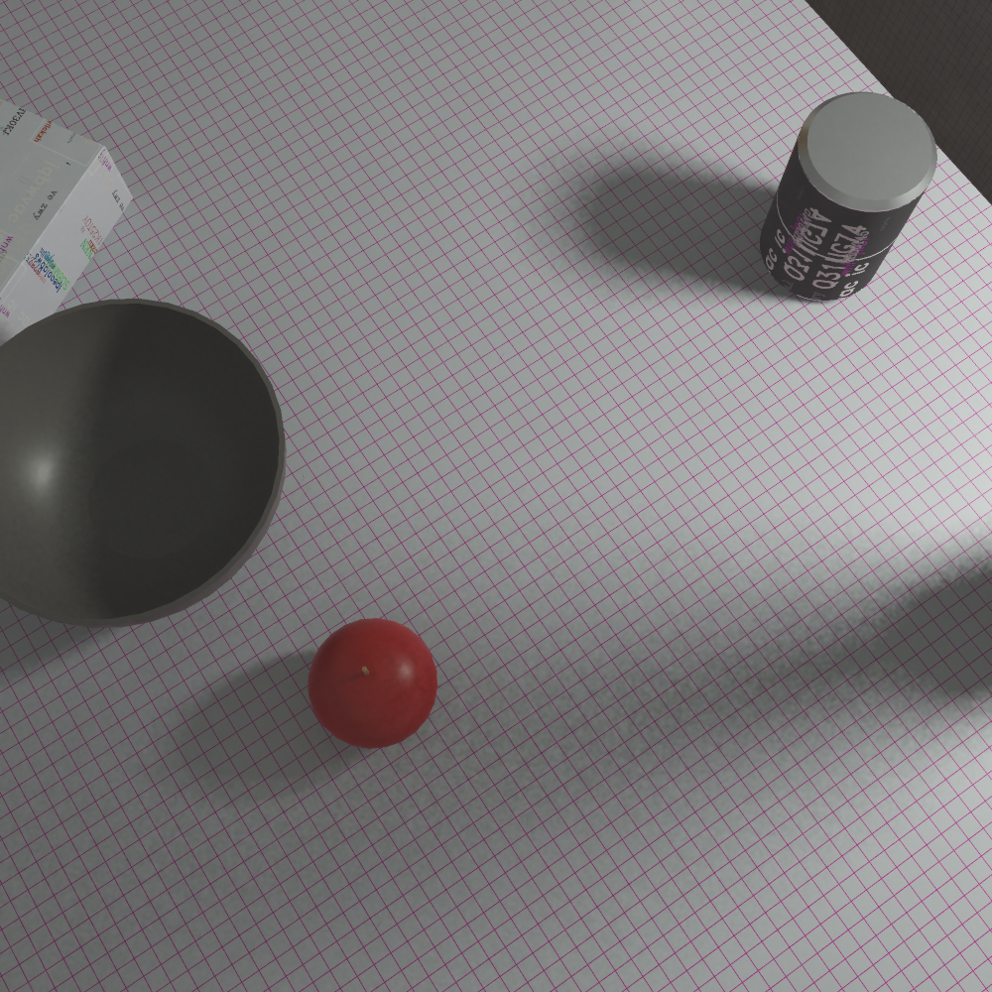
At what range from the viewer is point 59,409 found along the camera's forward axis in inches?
26.96

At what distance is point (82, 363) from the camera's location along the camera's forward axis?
0.68 m

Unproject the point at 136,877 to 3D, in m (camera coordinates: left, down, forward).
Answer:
(0.189, 0.200, 0.631)

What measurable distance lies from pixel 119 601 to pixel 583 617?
0.26m

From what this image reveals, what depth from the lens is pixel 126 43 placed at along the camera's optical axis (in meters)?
0.79

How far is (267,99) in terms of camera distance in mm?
780

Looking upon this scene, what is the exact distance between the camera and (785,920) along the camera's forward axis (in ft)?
2.04

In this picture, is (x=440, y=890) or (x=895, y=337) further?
(x=895, y=337)

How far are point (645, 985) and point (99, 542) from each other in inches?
15.02

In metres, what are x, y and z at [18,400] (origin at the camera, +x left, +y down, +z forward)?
(0.265, -0.053, 0.667)

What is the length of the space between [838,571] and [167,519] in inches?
15.07

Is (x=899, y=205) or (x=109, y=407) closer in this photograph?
(x=899, y=205)

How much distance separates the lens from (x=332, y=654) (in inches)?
24.01

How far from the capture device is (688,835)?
25.03 inches

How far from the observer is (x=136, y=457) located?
2.295 feet

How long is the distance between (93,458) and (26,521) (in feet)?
0.18

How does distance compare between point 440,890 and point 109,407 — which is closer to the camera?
point 440,890
